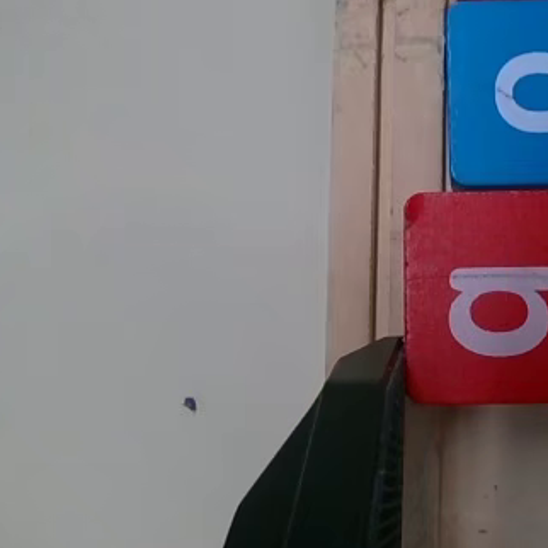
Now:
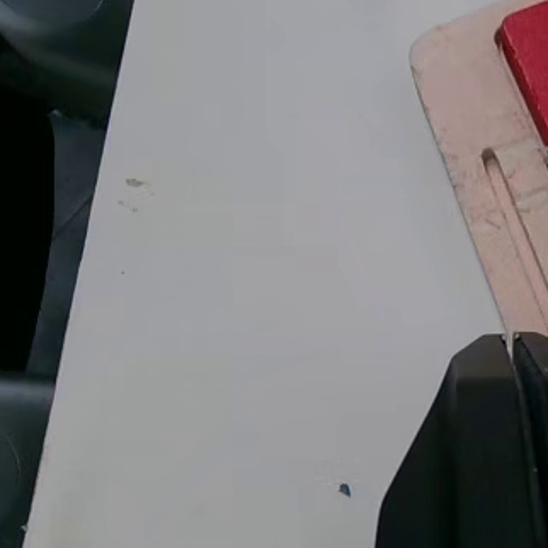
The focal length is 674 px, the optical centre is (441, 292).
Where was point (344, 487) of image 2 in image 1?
[190, 401]
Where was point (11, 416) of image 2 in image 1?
out of view
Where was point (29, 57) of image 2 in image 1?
out of view
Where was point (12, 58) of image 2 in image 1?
out of view
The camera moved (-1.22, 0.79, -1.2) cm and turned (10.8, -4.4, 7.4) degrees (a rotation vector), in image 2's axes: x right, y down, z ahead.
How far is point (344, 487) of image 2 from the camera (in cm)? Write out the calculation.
In image 1: (190, 401)
Lens distortion: small
Corrected for the turn = (190, 401) rotated by (-10.8, 4.4, -7.4) degrees = (260, 562)
Shift in x = 260 − 344 = -84 px
Pixels from centre = 260 − 441 = -181 px
Depth = (focal length × move right − pixels from centre × move ahead) ÷ shift = (674 × (-1.22) − (-181) × (-1.2)) ÷ (-84) = (-822.28 − 217.2) ÷ (-84) = -1039.48 ÷ (-84) = 12.4 cm
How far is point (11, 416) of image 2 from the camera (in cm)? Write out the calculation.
In image 1: out of view, so can't triangulate
Depth ≈ 29.1 cm
